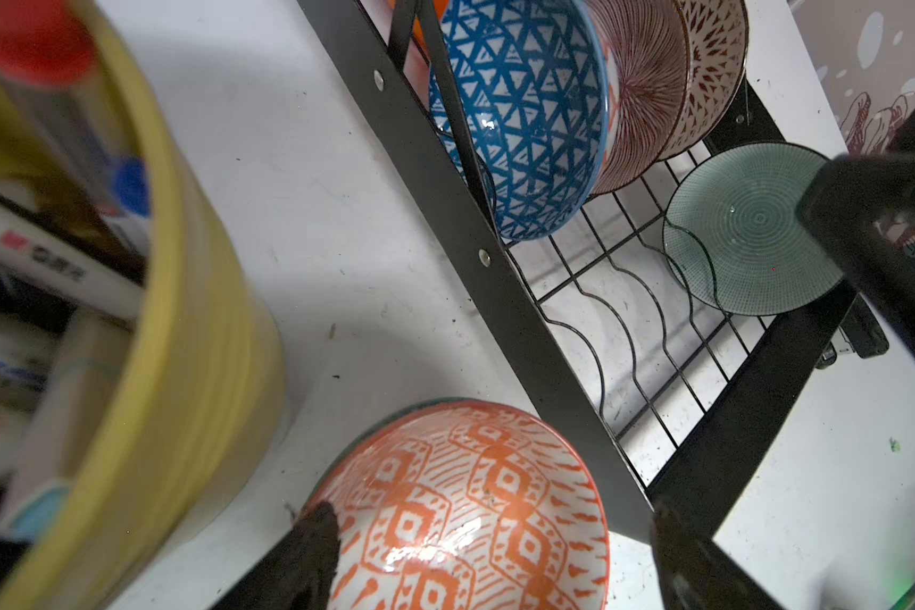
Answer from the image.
- TCP advance needed to reach the blue-patterned bowl @ 524,47: 17.8 centimeters.
- TCP advance needed to reach the orange-patterned bowl @ 464,497: 5.1 centimeters.
- gripper lateral delta to the orange-patterned bowl @ 464,497: 1.2 centimeters left.
- the blue-patterned bowl @ 524,47 lateral displacement from the fingertips: 2.1 centimeters right.
